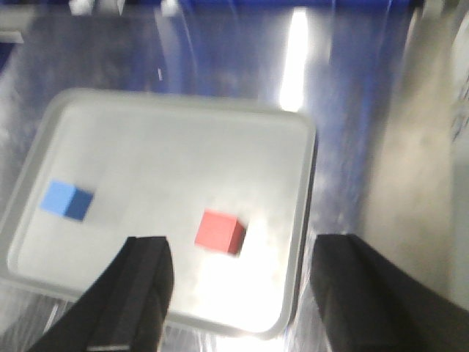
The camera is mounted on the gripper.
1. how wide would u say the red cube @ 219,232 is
4.7cm
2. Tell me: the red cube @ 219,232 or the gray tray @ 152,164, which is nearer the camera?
the red cube
